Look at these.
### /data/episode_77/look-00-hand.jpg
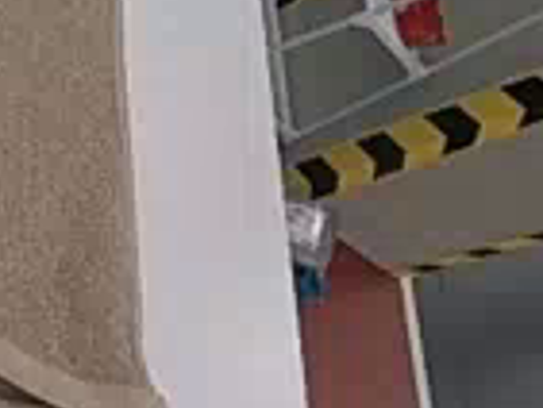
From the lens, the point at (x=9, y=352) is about 0.25m away.
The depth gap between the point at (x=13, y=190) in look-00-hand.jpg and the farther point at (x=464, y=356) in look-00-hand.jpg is 3.36m.
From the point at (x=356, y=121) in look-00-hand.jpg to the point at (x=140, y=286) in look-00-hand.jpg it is 2.10m.
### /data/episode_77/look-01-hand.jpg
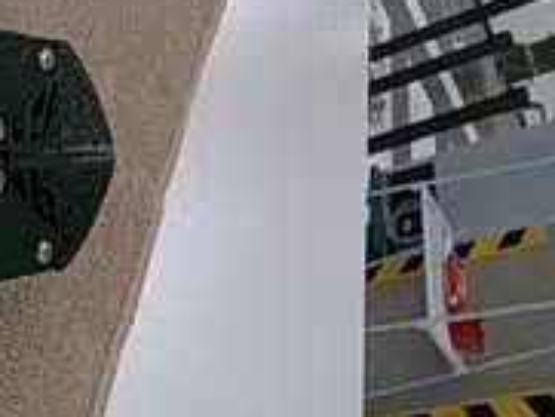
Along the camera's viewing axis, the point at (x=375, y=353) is 2.34m out.
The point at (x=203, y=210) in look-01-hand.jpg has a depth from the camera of 0.36m.
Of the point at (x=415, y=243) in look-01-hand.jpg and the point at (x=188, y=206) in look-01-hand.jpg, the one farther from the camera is the point at (x=415, y=243) in look-01-hand.jpg.
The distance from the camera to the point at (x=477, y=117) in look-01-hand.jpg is 2.16m.
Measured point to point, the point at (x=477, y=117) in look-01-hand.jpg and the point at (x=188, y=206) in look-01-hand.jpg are 1.97m apart.
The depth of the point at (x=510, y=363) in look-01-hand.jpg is 2.04m.
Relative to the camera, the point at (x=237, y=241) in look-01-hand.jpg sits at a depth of 0.38m.
